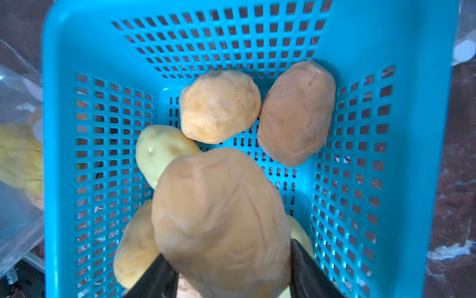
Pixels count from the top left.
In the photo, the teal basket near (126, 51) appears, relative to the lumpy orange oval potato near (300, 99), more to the left.
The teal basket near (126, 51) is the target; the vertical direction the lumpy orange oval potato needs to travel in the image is up.
